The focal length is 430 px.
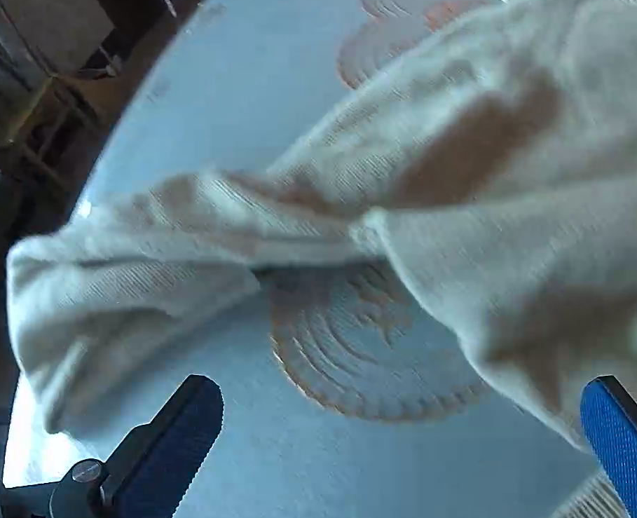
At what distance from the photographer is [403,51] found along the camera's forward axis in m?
0.266

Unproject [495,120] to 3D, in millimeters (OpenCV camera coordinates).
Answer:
(89, -72, 201)

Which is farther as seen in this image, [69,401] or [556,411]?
[69,401]

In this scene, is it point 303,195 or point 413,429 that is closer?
point 413,429

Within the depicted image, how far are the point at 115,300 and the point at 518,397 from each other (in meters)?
0.187

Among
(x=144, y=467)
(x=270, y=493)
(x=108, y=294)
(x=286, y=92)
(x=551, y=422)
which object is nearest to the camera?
(x=144, y=467)

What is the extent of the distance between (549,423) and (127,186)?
0.961 ft

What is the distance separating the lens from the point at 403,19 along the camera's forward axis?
0.945ft

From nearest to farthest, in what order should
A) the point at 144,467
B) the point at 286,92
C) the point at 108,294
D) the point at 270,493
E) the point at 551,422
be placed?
the point at 144,467 → the point at 551,422 → the point at 270,493 → the point at 108,294 → the point at 286,92

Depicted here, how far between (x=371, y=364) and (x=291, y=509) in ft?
0.235

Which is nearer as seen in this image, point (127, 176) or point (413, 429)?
point (413, 429)

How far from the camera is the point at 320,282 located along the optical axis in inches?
8.00

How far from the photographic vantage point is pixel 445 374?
0.537ft

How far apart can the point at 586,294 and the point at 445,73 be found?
0.152 m

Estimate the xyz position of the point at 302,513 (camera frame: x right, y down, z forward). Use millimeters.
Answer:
(-11, 104, 156)

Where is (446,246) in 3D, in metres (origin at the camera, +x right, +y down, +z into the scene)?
(0.047, -0.005, 0.155)

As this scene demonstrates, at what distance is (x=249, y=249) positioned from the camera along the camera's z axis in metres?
0.191

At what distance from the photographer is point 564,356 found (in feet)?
0.482

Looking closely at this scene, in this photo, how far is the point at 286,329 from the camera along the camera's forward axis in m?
0.197

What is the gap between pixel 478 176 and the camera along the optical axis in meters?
0.197

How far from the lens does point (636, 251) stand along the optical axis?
12.9cm

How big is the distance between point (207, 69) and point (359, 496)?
0.331 m

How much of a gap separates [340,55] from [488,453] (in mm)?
266
